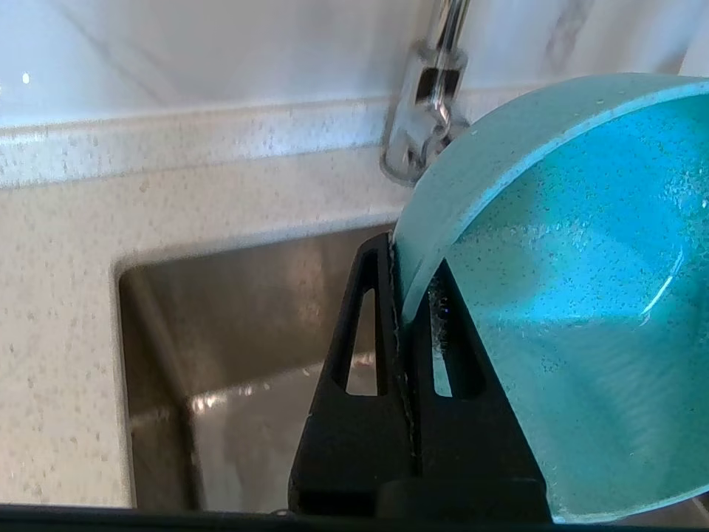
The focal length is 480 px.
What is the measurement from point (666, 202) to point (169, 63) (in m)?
0.34

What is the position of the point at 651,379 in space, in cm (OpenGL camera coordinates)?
(8.9, -3.4, -14.4)

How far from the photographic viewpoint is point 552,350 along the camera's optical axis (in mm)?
157

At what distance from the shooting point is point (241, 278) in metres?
0.38

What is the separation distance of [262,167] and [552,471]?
0.35 meters

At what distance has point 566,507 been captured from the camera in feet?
0.40

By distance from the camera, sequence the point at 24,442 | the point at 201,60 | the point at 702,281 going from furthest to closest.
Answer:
1. the point at 201,60
2. the point at 24,442
3. the point at 702,281

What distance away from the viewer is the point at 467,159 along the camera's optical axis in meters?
0.10

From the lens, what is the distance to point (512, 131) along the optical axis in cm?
9.7

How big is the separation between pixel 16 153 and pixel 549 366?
0.39 m

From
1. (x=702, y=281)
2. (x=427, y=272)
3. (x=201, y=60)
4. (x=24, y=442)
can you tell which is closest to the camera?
(x=427, y=272)

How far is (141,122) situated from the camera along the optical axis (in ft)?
1.23

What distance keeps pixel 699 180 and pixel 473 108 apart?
0.38m

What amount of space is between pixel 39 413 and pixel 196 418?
22.3cm

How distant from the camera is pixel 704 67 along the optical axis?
1.768 ft

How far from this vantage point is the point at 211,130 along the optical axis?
39.8 centimetres

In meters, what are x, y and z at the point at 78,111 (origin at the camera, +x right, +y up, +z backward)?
(-0.207, 0.116, -0.355)

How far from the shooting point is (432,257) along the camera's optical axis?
9.3 centimetres

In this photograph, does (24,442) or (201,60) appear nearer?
(24,442)

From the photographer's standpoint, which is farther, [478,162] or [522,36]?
[522,36]

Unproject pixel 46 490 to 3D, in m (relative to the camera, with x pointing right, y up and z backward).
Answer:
(-0.150, -0.109, -0.228)

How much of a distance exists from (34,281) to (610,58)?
566mm

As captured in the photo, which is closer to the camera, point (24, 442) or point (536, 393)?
point (536, 393)
